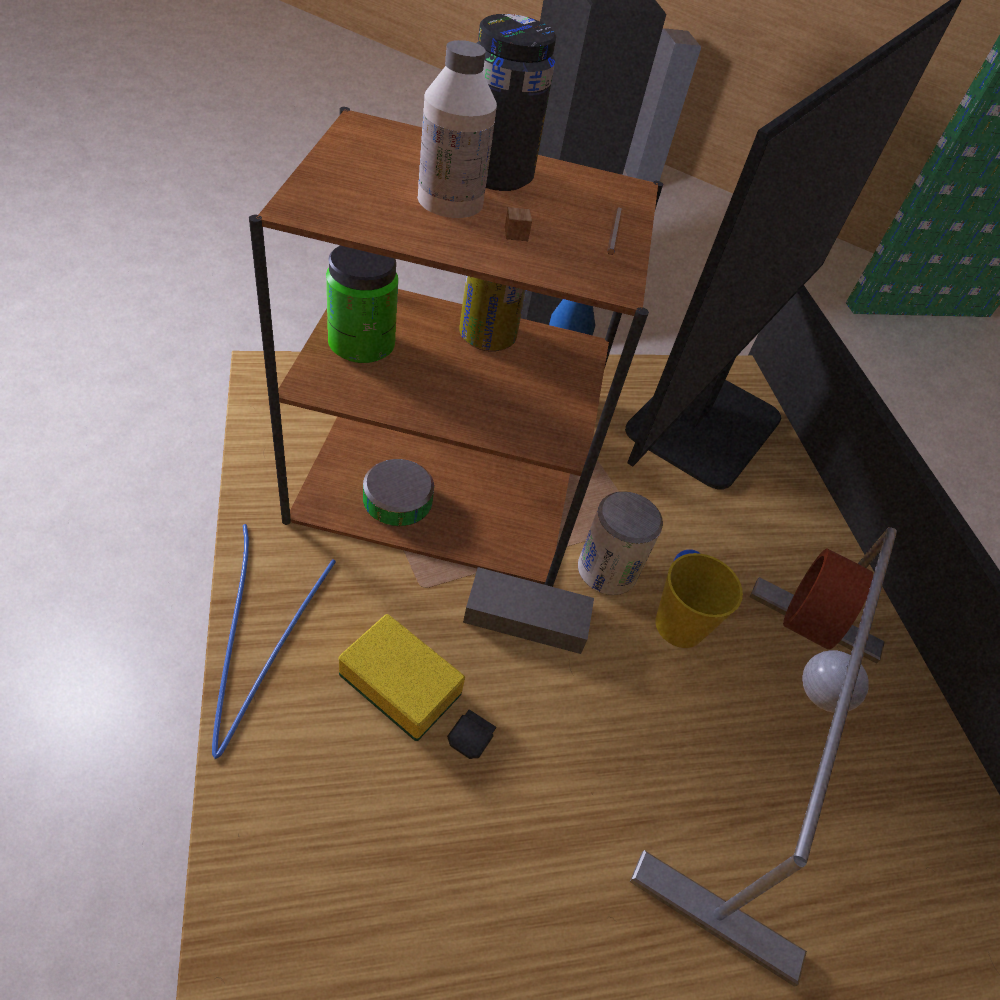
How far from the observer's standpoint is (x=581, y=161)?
6.274 ft

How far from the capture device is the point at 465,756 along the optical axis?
0.763m

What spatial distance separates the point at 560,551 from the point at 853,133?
1.814 feet

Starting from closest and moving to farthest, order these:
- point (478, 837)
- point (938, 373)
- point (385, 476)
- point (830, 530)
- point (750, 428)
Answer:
1. point (478, 837)
2. point (385, 476)
3. point (830, 530)
4. point (750, 428)
5. point (938, 373)

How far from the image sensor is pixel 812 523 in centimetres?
104.2

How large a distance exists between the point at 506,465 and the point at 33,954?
3.503ft

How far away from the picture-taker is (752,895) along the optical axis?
62.8cm

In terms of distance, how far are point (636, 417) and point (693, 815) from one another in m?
0.557

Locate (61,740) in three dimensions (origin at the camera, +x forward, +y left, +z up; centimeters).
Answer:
(141.6, 80.3, -44.1)

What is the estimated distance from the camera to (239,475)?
3.126ft

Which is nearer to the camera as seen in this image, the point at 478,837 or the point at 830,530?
the point at 478,837

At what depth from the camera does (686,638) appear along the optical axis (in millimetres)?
862

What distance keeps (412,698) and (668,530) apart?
41.7 centimetres

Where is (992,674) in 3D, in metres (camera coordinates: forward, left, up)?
(0.826, -0.526, -0.186)

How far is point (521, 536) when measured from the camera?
946 mm

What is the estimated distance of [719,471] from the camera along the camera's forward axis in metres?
1.067

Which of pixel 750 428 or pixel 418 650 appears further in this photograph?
pixel 750 428
